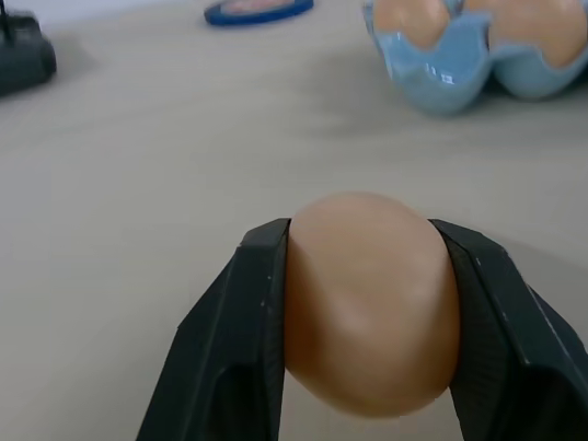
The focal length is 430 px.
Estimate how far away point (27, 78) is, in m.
0.33
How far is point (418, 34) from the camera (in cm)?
21.1
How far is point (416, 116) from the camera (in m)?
0.21
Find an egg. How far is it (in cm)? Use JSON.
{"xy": [371, 326], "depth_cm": 7.3}
